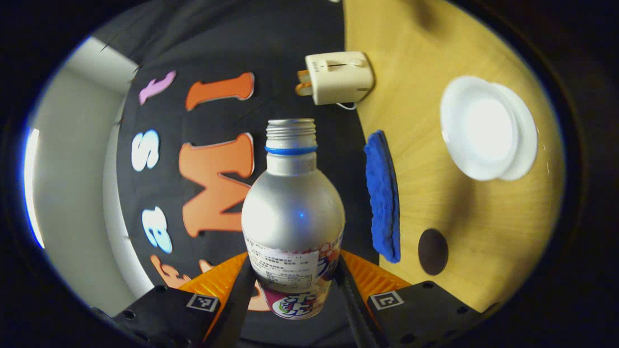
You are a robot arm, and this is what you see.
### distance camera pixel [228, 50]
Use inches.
about 17.5 inches

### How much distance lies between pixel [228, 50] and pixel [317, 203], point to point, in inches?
about 27.3 inches

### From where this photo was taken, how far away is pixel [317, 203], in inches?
about 3.4 inches

